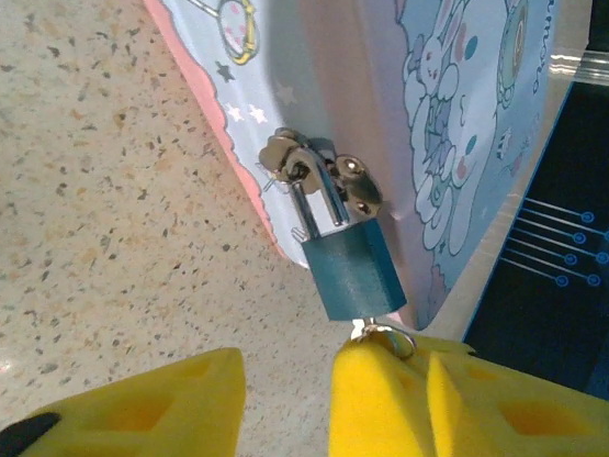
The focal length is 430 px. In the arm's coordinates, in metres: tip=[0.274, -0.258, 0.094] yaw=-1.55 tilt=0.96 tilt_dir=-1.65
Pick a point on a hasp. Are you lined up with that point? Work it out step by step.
Hasp: pixel (357, 185)
Where the gripper would land, going straight down: (123, 243)
Error right in the picture ~ 0.031 m
Error up in the picture ~ 0.028 m
Picture right, in the arm's axes = (cos(yaw), sin(yaw)) = (cos(-1.55), sin(-1.55)) = (0.021, -1.000)
Picture up, in the arm's axes = (-sin(yaw), cos(yaw)) = (1.000, 0.021)
Move = error right * picture right + error up * picture up = 0.031 * (0.021, -1.000) + 0.028 * (1.000, 0.021) = (0.029, -0.030) m
Goal = tip + move = (0.274, -0.258) + (0.029, -0.030) = (0.303, -0.288) m
Distance to move = sqrt(0.029**2 + (-0.030)**2) = 0.042 m
Lined up (within 0.02 m)? 0.042 >= 0.02, so no
